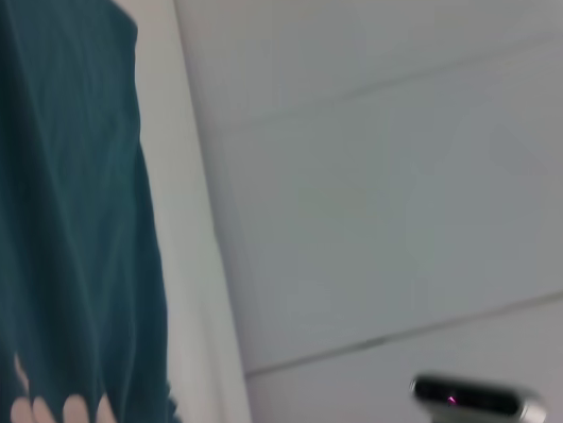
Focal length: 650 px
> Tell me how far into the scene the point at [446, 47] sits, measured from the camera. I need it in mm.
1028 millimetres
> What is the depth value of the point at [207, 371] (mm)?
655 millimetres
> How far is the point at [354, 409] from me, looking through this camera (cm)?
86.7 centimetres
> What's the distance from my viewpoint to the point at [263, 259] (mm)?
958 millimetres
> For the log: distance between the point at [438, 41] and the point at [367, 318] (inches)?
17.9 inches
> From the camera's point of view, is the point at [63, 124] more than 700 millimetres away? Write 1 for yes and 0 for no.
0
